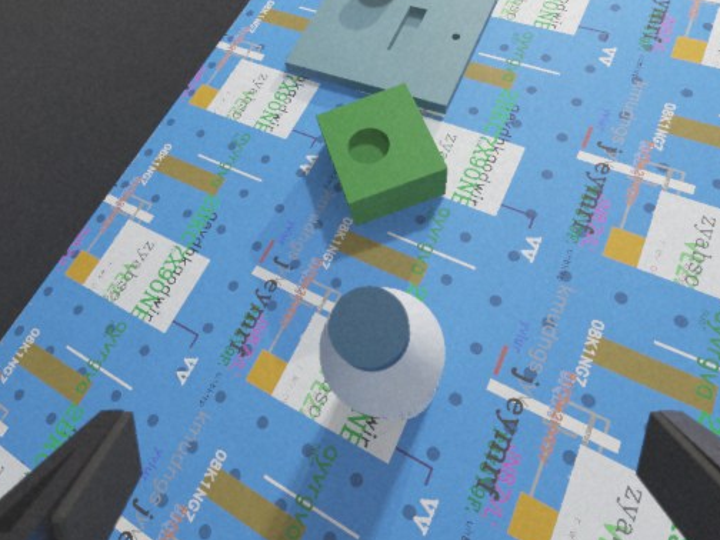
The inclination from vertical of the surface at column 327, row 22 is 90°.
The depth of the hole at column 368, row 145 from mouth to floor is 0.4in.
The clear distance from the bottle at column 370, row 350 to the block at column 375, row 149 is 3.6in.
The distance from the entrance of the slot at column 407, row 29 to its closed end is 0.3in.
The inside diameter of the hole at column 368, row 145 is 1.3in.
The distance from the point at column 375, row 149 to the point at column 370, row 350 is 9.3in.
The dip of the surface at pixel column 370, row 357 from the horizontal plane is 0°.
